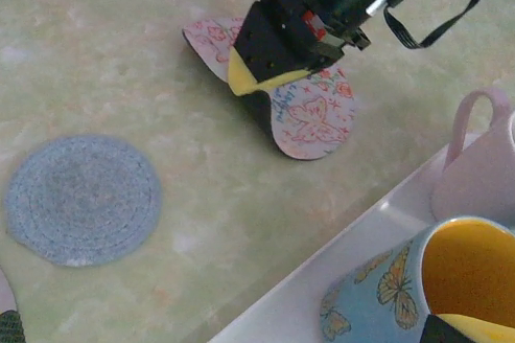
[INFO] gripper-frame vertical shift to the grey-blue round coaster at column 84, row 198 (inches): down: 3.3
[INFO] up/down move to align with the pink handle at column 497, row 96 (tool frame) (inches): down: 0.9
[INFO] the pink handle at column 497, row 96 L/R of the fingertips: right
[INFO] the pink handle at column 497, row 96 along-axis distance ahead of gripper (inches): 9.3
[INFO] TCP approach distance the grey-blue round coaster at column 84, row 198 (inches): 7.1
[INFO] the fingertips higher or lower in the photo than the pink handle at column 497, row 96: lower
